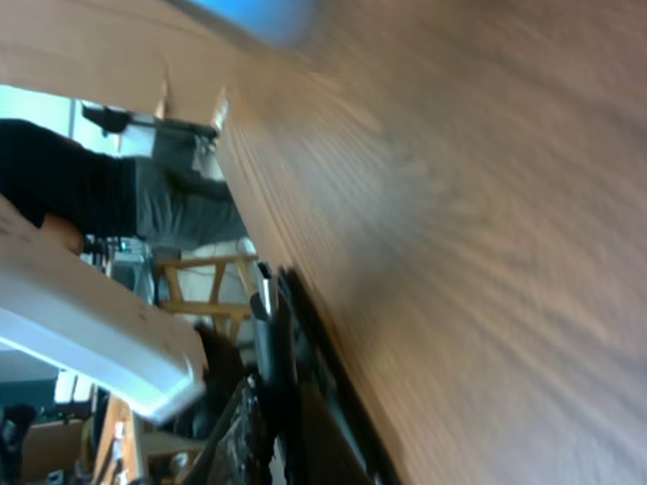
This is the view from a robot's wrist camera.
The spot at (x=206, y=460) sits 6.5 centimetres from the camera.
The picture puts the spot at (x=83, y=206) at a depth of 137.2 centimetres.
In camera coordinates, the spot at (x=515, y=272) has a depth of 29.1 centimetres.
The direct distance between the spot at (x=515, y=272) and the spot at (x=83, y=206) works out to 138.7 centimetres.
